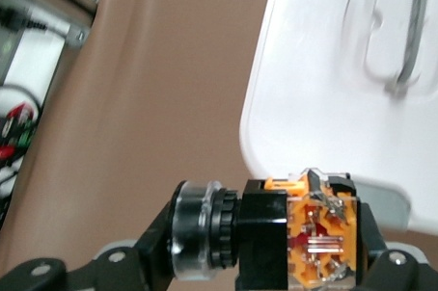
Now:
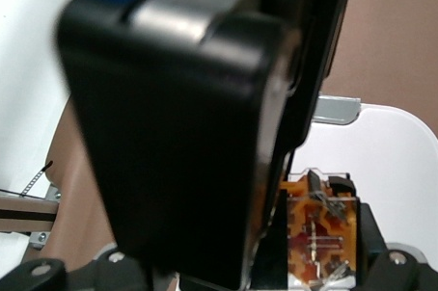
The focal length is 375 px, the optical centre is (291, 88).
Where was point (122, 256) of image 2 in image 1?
on the gripper
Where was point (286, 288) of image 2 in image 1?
moved
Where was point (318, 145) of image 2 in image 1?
out of view
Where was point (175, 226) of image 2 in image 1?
on the gripper
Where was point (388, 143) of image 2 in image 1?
out of view
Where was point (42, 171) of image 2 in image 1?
out of view
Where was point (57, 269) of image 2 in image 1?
on the gripper
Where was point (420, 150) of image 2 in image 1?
out of view
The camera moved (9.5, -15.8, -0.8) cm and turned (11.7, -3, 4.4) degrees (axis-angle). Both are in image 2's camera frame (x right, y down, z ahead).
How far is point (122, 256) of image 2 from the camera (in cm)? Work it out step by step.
Same point in image 1: it moves with the camera, so can't triangulate
Depth by eye: about 10.8 cm
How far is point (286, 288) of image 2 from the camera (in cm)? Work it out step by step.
Same point in image 1: it moved, so can't triangulate
Depth by eye: about 12.7 cm
